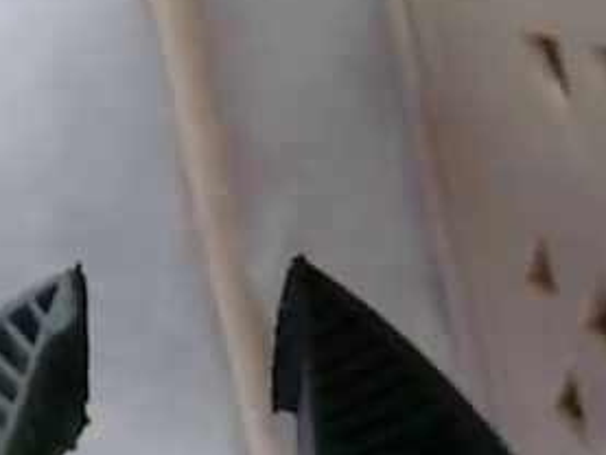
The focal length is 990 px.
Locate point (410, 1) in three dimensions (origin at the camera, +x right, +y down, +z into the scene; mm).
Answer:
(14, -30, 134)

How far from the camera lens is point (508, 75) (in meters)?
0.104

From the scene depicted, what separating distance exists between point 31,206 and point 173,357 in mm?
30

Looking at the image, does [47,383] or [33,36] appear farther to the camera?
[33,36]

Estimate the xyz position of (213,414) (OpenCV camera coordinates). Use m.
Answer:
(-0.013, 0.027, 0.148)

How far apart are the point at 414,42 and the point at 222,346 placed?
2.02 inches

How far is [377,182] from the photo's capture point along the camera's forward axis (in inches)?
5.57

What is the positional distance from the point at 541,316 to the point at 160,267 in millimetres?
54

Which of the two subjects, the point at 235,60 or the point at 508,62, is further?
the point at 235,60

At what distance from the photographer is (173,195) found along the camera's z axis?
0.462 ft

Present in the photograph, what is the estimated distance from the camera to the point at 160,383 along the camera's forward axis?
0.147 m

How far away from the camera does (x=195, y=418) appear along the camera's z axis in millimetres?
148

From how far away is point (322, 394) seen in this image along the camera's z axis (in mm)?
106

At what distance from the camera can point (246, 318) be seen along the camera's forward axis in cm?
14.5

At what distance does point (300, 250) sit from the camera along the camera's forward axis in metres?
0.143

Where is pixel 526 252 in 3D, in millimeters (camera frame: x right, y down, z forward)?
(24, 3, 115)

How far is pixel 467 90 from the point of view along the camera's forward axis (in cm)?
11.9

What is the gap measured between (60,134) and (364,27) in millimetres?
45

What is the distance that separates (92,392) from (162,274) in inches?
0.82

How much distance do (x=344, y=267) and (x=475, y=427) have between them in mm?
46
